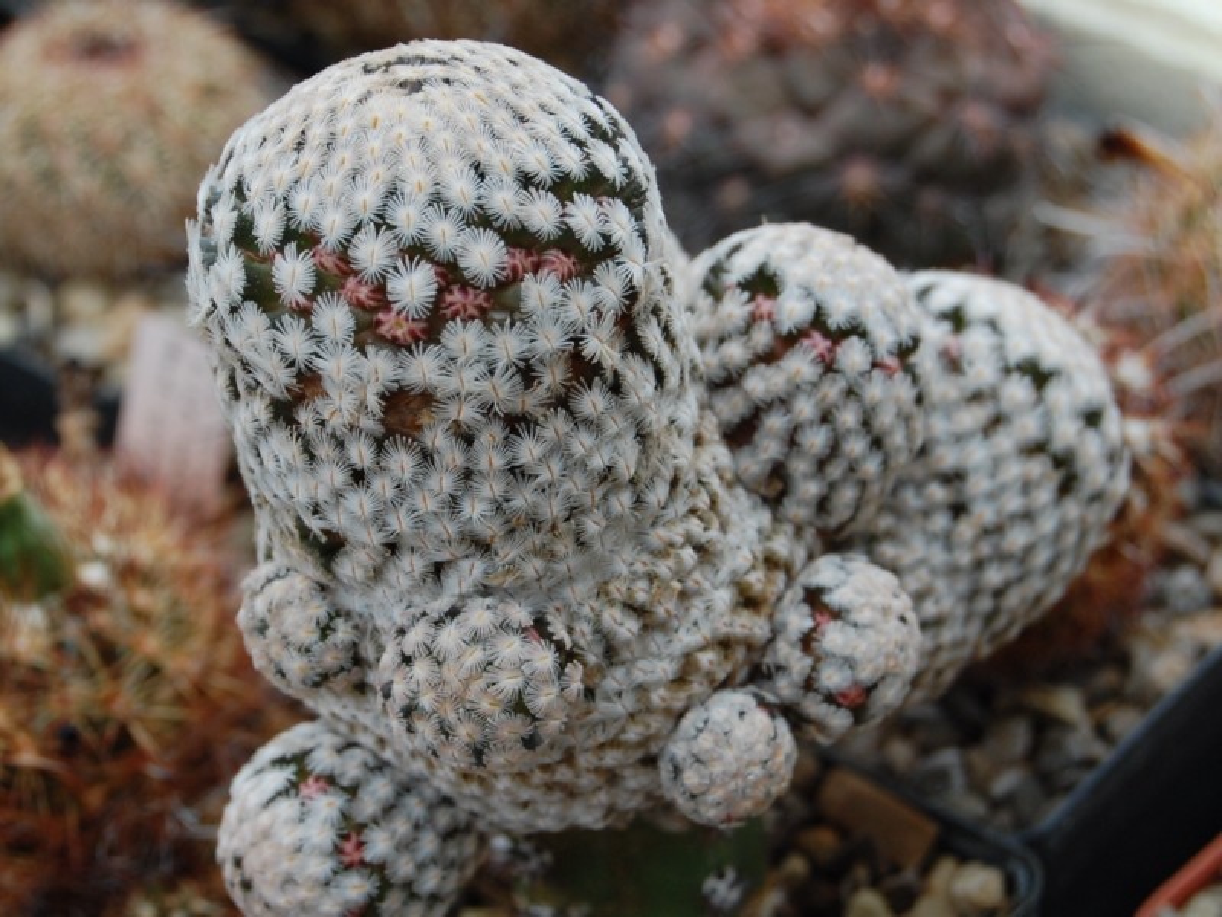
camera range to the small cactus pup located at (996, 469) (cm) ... 19.1
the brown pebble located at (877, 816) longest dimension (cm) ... 1.2
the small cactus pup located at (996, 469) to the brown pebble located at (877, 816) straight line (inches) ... 1.6
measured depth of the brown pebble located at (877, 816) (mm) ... 212
